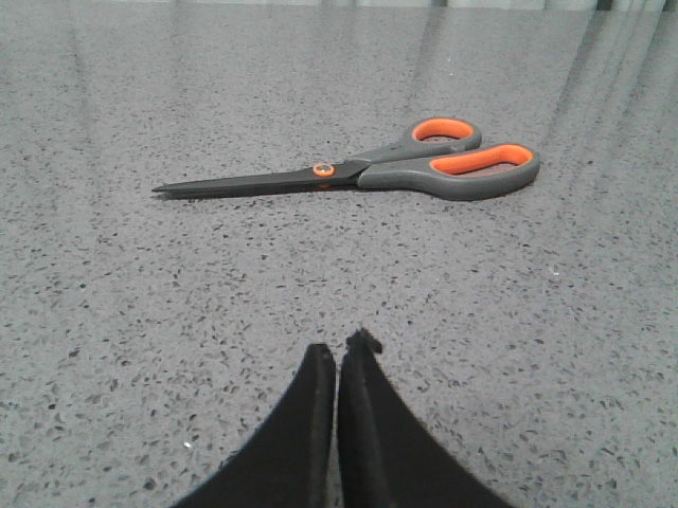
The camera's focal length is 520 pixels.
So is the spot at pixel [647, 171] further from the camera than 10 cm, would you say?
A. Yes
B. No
A
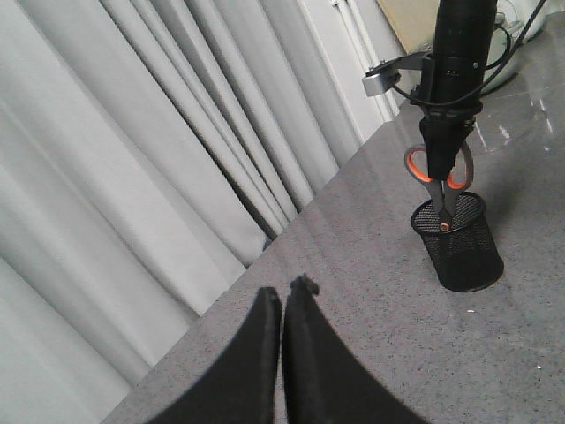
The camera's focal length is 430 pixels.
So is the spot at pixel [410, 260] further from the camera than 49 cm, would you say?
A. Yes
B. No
A
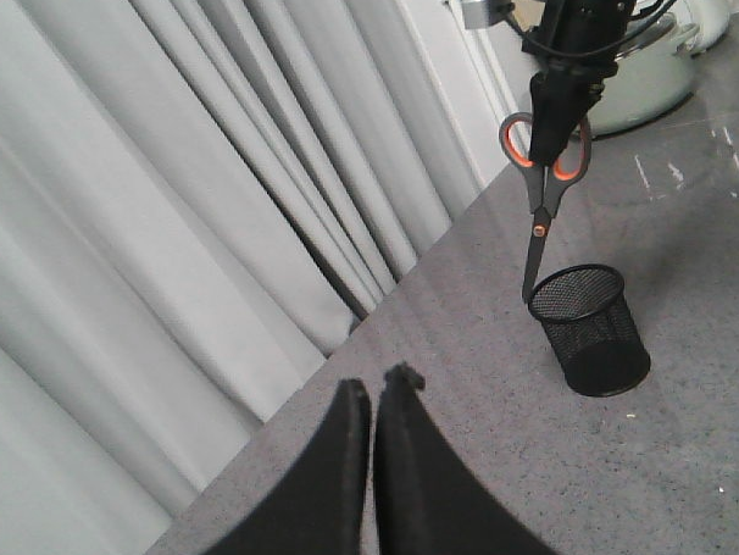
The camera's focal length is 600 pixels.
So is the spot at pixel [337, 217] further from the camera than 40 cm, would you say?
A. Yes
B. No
A
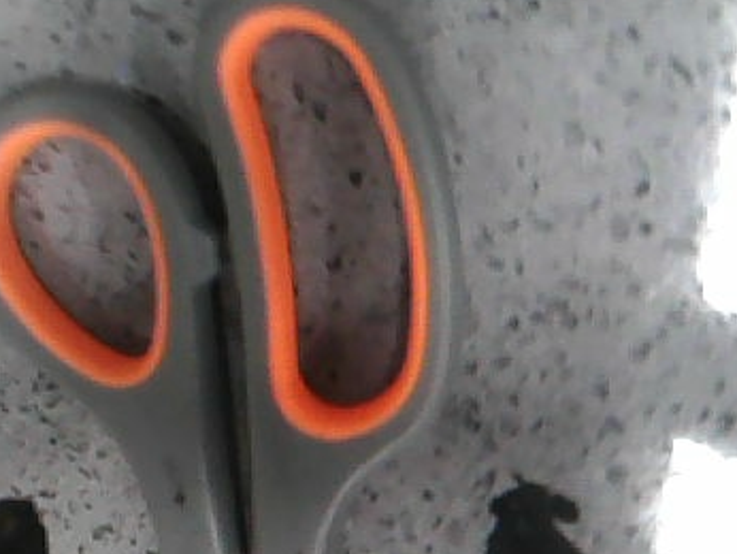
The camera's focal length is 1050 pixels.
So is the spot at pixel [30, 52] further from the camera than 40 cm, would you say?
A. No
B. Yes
A
